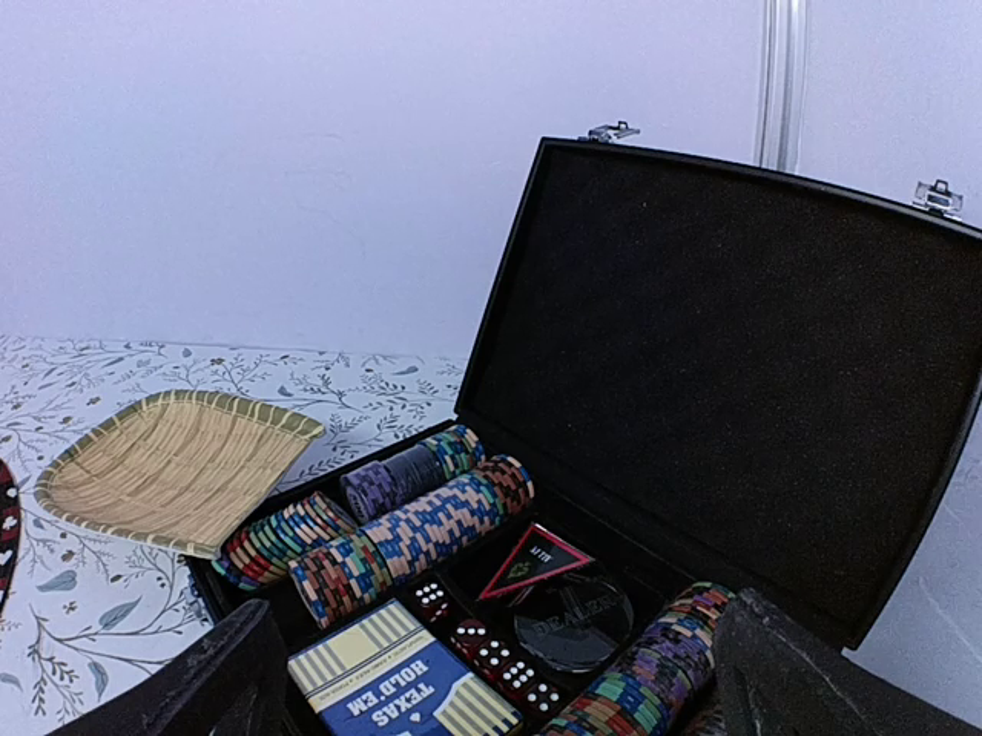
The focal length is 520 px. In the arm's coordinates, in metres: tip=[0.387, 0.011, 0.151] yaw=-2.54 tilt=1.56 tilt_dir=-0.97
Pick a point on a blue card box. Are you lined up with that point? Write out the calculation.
Blue card box: at (392, 687)
Where the gripper would land if lowered vertically: below the image
Gap right in the image ≈ -0.043 m
Gap up in the image ≈ 0.049 m
Image right, in the arm's axes = (cos(yaw), sin(yaw)) = (cos(-2.54), sin(-2.54)) = (-0.824, -0.566)
Image up, in the arm's axes = (-sin(yaw), cos(yaw)) = (0.566, -0.824)
Move = gap right × image right + gap up × image up = -0.043 × (-0.824, -0.566) + 0.049 × (0.566, -0.824) = (0.063, -0.016) m
Goal = tip + move = (0.387, 0.011) + (0.063, -0.016) = (0.450, -0.005) m
Length of the move = √(0.063² + (-0.016)²) = 0.065 m
Lined up (within 0.02 m)? 0.065 ≥ 0.02, so no
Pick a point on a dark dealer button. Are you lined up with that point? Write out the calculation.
Dark dealer button: at (571, 620)
Where the gripper would land if lowered vertically: below the image
Gap right in the image ≈ 0.038 m
Gap up in the image ≈ 0.096 m
Image right, in the arm's axes = (cos(yaw), sin(yaw)) = (cos(-2.54), sin(-2.54)) = (-0.824, -0.566)
Image up, in the arm's axes = (-sin(yaw), cos(yaw)) = (0.566, -0.824)
Move = gap right × image right + gap up × image up = 0.038 × (-0.824, -0.566) + 0.096 × (0.566, -0.824) = (0.023, -0.101) m
Goal = tip + move = (0.387, 0.011) + (0.023, -0.101) = (0.410, -0.090) m
Length of the move = √(0.023² + (-0.101)²) = 0.104 m
Lined up (within 0.02 m)? 0.104 ≥ 0.02, so no
